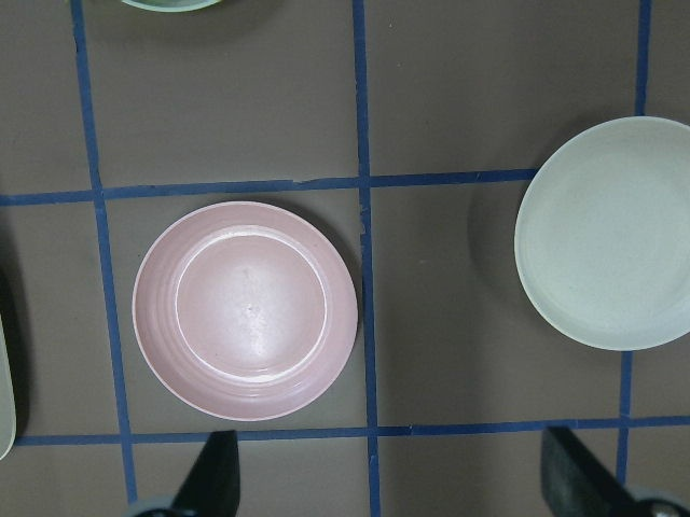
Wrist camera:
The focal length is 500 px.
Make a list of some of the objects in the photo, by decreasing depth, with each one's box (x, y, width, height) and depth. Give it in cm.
1. white plate: [0, 321, 16, 138]; 48.5 cm
2. pink plate: [133, 201, 224, 220]; 47.5 cm
3. white plate: [514, 117, 176, 233]; 45.6 cm

